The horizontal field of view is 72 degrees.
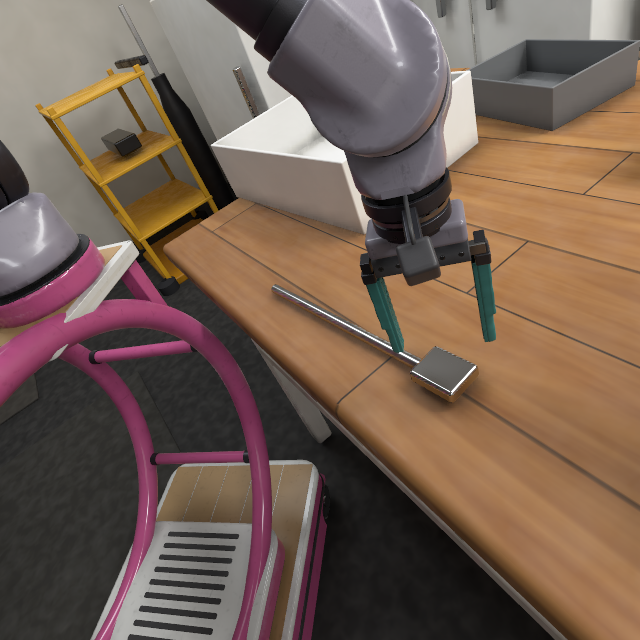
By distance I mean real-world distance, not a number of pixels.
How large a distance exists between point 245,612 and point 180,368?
1.33 meters

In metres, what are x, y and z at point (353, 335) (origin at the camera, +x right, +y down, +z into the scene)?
(0.045, 0.021, 0.593)

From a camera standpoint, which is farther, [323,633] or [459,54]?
[459,54]

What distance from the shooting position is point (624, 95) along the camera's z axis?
2.740 ft

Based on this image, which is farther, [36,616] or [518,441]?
[36,616]

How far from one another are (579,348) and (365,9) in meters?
0.40

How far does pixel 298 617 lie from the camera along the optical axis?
101.0 centimetres

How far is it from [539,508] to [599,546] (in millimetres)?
47

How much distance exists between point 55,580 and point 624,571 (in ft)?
5.70

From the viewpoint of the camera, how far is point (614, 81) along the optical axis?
2.702ft

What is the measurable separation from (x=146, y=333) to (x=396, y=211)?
235.7 centimetres

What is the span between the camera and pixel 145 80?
2.20m

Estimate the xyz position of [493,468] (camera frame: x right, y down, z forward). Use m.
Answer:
(0.162, 0.139, 0.411)

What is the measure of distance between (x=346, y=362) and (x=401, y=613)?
86.0 cm

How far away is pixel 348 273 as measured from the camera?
0.72 meters

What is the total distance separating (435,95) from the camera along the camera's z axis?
0.856ft

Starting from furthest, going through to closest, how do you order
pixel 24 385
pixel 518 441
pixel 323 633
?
pixel 24 385
pixel 323 633
pixel 518 441

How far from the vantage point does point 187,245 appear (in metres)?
1.01

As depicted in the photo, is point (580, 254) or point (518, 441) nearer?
point (518, 441)

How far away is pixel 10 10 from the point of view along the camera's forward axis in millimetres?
2619

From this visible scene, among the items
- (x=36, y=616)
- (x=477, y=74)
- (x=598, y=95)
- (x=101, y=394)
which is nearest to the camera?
(x=598, y=95)

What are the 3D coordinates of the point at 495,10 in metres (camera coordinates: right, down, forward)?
(0.665, -1.173, 1.663)

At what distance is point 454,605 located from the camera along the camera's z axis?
1.06 m
